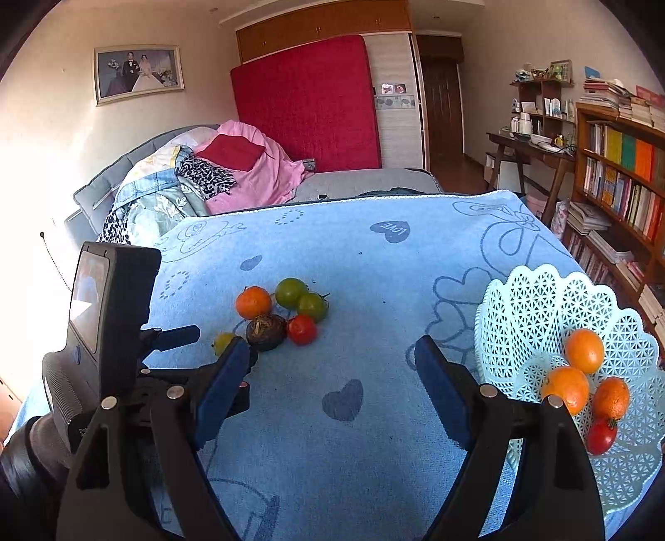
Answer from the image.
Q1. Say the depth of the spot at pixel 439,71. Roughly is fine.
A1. Estimated at 143 inches.

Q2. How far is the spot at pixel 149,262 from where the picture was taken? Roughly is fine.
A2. 4 inches.

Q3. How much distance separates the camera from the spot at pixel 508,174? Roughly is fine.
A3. The depth is 82 inches.

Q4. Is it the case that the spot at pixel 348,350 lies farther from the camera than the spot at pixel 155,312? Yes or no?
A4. No.

